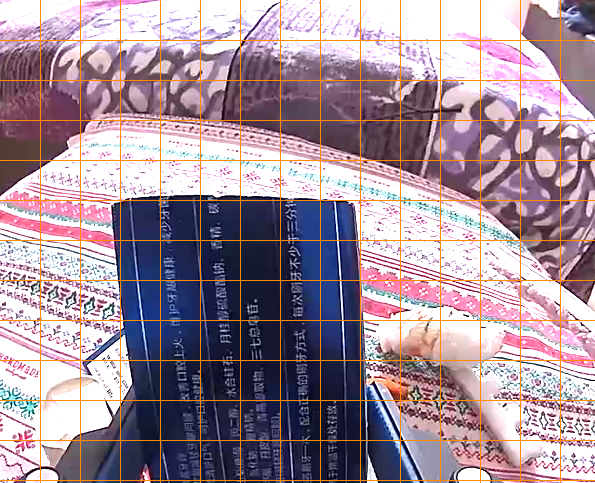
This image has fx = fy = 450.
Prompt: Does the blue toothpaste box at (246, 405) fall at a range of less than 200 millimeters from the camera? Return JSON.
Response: {"estimate": true}

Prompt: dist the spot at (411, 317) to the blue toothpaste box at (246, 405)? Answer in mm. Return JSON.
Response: {"estimate_mm": 219}

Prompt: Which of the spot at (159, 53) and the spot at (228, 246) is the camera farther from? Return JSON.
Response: {"estimate": "spot at (159, 53)"}

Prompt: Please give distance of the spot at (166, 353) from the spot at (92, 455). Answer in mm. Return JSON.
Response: {"estimate_mm": 29}

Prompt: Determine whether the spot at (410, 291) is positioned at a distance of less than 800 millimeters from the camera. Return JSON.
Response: {"estimate": true}

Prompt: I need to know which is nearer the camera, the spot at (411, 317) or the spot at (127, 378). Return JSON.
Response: {"estimate": "spot at (127, 378)"}

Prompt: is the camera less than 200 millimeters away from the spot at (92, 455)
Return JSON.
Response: {"estimate": true}

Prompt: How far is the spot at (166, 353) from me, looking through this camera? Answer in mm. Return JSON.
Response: {"estimate_mm": 95}

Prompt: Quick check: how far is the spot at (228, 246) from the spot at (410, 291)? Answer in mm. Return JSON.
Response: {"estimate_mm": 280}

